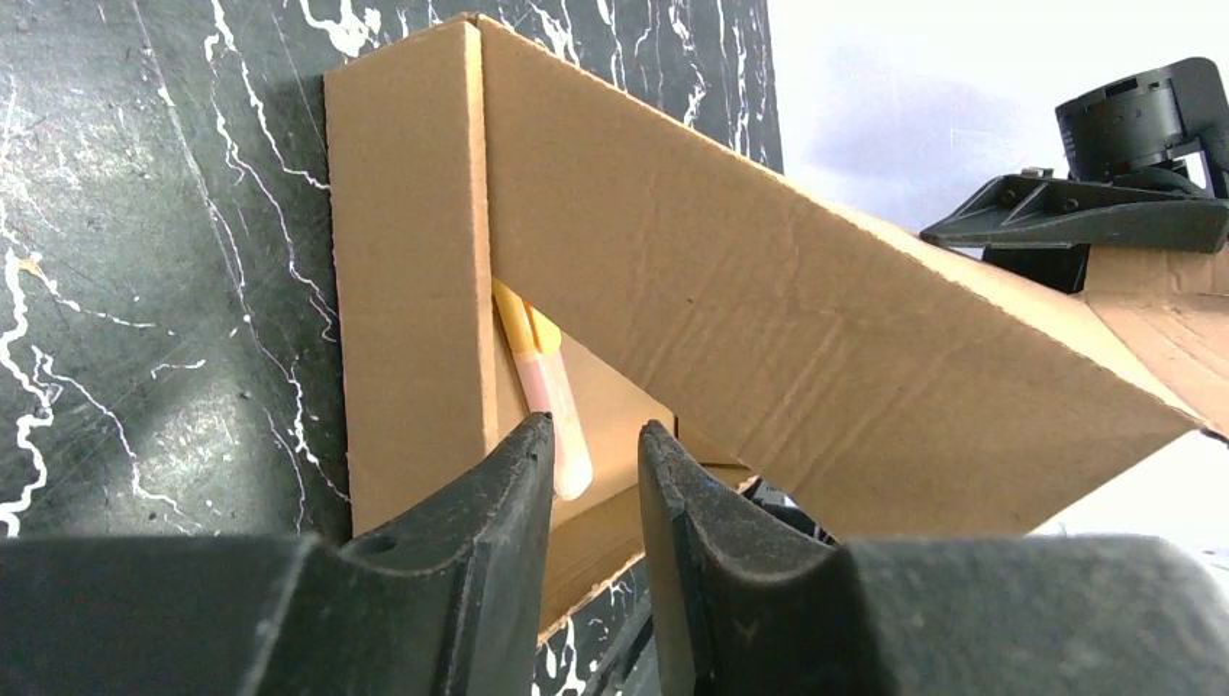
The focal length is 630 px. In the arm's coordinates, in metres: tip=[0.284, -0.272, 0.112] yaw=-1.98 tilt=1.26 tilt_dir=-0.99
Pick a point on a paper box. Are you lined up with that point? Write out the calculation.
Paper box: at (936, 395)
Spot straight below the gripper: (433, 421)
Offset right in the image ≈ 0.010 m
Offset up in the image ≈ 0.009 m
Image right, in the arm's axes = (cos(yaw), sin(yaw)) = (cos(-1.98), sin(-1.98)) = (-0.398, -0.917)
Image up, in the arm's axes = (-sin(yaw), cos(yaw)) = (0.917, -0.398)
Move = offset right * image right + offset up * image up = 0.010 * (-0.398, -0.917) + 0.009 * (0.917, -0.398) = (0.004, -0.013) m
Target = tip + move = (0.284, -0.272) + (0.004, -0.013) = (0.288, -0.285) m
Length of the move = sqrt(0.004^2 + (-0.013)^2) = 0.014 m
Lined up (within 0.02 m)? 0.014 < 0.02, so yes
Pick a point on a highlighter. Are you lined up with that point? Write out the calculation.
Highlighter: at (535, 337)
Spot straight below the gripper: (433, 421)
Offset right in the image ≈ 0.087 m
Offset up in the image ≈ 0.030 m
Image right, in the arm's axes = (cos(yaw), sin(yaw)) = (cos(-1.98), sin(-1.98)) = (-0.398, -0.917)
Image up, in the arm's axes = (-sin(yaw), cos(yaw)) = (0.917, -0.398)
Move = offset right * image right + offset up * image up = 0.087 * (-0.398, -0.917) + 0.030 * (0.917, -0.398) = (-0.007, -0.092) m
Target = tip + move = (0.284, -0.272) + (-0.007, -0.092) = (0.277, -0.364) m
Length of the move = sqrt((-0.007)^2 + (-0.092)^2) = 0.092 m
Lined up (within 0.02 m)? 0.092 >= 0.02, so no
